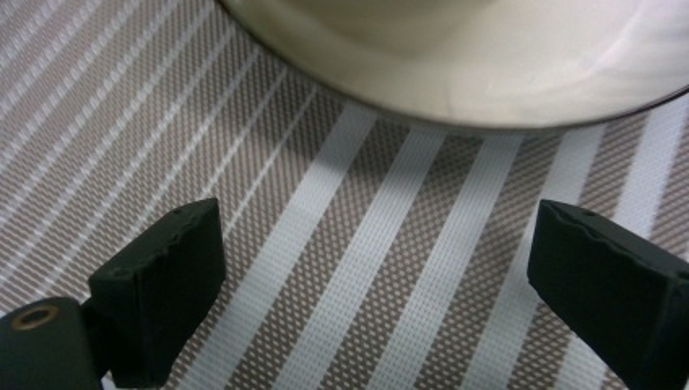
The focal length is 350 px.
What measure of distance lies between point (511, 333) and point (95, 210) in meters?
0.130

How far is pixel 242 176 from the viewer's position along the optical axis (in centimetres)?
11.1

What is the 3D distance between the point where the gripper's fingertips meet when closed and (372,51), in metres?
0.053

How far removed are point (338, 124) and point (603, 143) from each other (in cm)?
8.6

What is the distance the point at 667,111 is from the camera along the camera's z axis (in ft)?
0.384

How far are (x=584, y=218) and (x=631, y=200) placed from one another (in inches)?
2.11

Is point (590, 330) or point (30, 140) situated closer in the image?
point (590, 330)

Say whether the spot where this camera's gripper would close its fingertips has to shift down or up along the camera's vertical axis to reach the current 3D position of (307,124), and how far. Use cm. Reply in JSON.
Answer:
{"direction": "up", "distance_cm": 2.9}

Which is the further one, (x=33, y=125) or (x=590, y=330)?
(x=33, y=125)

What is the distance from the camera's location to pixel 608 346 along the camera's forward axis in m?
0.066

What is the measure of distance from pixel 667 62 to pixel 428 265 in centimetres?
8.8

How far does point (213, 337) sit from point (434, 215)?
7.4 centimetres

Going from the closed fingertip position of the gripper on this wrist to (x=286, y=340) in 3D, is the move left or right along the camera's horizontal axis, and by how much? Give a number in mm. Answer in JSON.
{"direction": "left", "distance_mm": 25}

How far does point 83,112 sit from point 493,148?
0.136 metres

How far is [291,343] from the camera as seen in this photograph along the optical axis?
9.9 cm

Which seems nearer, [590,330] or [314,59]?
[590,330]

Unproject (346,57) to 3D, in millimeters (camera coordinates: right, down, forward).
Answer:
(1, -43, 111)

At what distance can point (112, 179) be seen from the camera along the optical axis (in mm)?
111

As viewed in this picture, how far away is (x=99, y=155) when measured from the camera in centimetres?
11.3

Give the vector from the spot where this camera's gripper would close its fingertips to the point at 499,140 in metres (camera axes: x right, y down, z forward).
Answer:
(0.042, -0.024, 0.002)

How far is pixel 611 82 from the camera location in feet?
0.334

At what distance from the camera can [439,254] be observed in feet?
0.345

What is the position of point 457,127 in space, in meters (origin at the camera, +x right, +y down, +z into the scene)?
(0.026, -0.015, 0.082)

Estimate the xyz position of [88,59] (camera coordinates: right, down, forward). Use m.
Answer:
(-0.089, -0.047, 0.122)

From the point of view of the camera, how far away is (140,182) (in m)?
0.111
